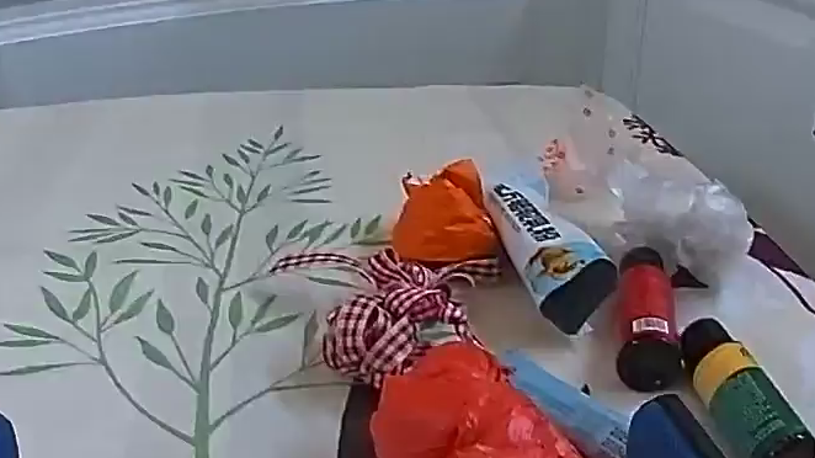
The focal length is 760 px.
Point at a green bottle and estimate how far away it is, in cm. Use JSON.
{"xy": [747, 399], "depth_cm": 20.2}
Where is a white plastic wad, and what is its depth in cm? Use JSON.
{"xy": [680, 220], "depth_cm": 27.3}
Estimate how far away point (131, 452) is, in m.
0.224
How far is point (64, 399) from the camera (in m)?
0.245
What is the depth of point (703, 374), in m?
0.224
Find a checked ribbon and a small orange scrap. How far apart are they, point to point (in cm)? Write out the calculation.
Checked ribbon: pixel (397, 319), depth ≈ 24.6 cm
Small orange scrap: pixel (440, 214), depth ≈ 29.8 cm
Difference across the image ≈ 4.0 cm
Depth difference = 29.8 - 24.6 = 5.2 cm
Straight-line distance = sqrt(difference across the image^2 + depth difference^2) = sqrt(4.0^2 + 5.2^2) = 6.6 cm
